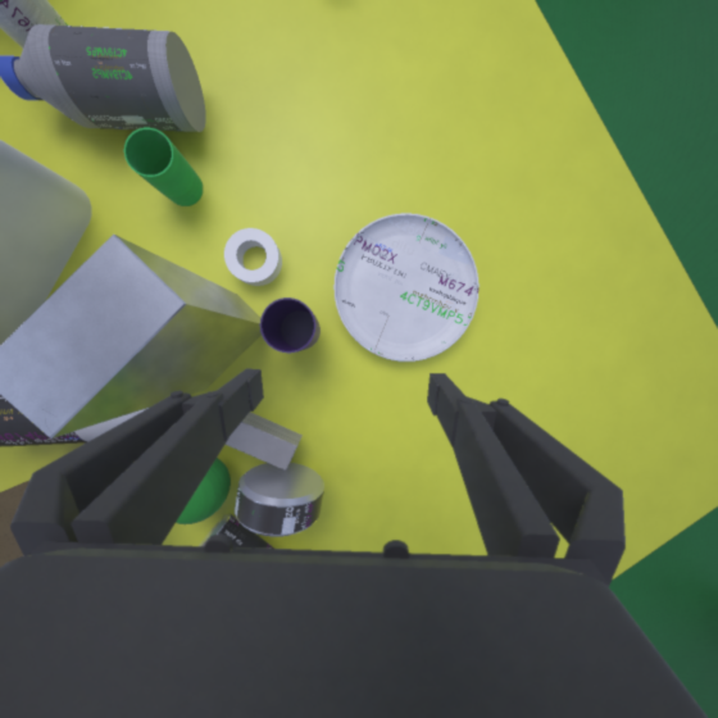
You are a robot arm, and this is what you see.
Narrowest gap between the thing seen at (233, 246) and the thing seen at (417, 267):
6 cm
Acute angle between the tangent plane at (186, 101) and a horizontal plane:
90 degrees
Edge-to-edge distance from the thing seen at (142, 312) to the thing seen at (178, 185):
11 cm
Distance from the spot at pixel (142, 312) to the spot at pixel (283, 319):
17 cm
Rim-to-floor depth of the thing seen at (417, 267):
1 cm
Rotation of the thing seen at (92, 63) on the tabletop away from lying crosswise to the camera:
0 degrees
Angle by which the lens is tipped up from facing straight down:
4 degrees
